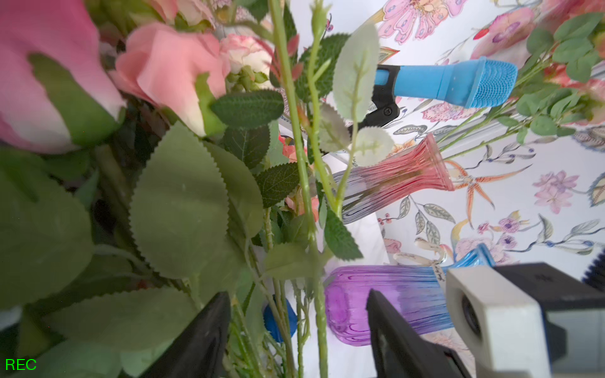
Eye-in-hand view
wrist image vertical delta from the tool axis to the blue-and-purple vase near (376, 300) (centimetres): 1.0 up
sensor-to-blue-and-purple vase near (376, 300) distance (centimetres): 8.6
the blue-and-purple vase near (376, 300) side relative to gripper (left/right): right
